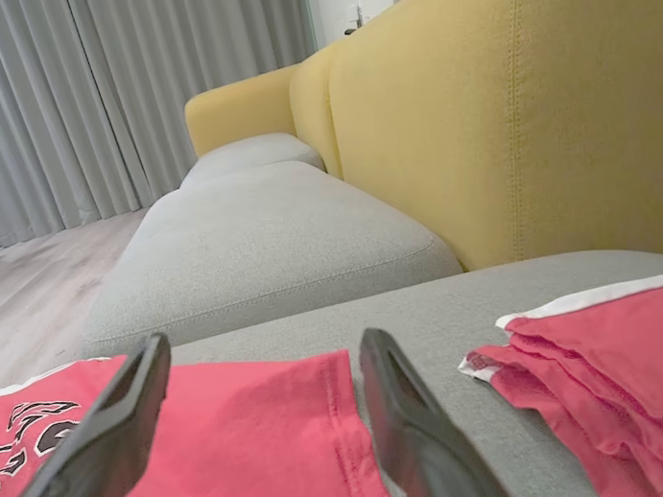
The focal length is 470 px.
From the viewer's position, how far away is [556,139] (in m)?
0.57

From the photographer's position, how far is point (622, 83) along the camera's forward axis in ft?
1.81

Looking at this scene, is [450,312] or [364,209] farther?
[364,209]

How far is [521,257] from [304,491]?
481 mm

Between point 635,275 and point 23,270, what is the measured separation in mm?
2980

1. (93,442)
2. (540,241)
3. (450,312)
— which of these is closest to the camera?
(93,442)

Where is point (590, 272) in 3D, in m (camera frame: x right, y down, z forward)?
(0.223, 0.022, 0.447)

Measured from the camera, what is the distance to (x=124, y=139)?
348.0 centimetres

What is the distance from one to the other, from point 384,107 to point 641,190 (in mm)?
510

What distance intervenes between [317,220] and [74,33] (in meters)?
3.37

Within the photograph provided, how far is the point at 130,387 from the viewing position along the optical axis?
84 millimetres

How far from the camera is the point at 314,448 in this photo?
24.2 centimetres

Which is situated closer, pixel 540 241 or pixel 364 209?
pixel 540 241

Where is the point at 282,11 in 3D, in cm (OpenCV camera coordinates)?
(-35.8, -164.6, 348.9)

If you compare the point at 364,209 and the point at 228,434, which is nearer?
the point at 228,434

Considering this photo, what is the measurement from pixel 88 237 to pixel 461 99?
9.807 ft

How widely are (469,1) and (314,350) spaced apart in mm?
467

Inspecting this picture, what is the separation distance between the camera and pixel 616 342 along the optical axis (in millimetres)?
266

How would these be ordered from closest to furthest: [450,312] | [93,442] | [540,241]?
[93,442]
[450,312]
[540,241]

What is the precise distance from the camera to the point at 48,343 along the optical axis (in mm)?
1441

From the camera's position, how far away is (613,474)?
21.1 cm

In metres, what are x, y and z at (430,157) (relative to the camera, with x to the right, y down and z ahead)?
(0.146, -0.136, 0.773)

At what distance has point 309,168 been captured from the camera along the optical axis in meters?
1.35
